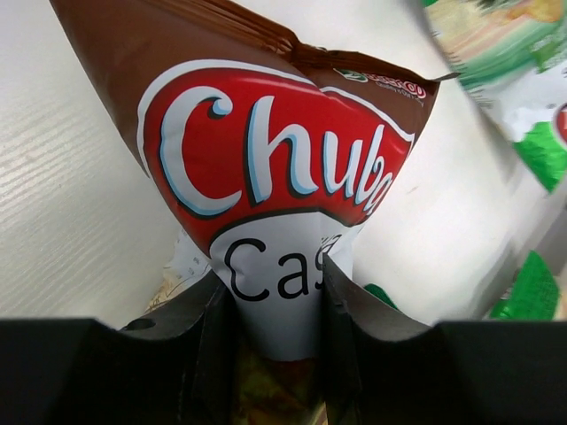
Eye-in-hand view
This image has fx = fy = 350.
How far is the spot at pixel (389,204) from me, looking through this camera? 0.323 m
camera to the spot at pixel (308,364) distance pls 0.116 m
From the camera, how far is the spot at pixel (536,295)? 0.375 m
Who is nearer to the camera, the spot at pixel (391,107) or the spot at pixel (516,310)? the spot at pixel (391,107)
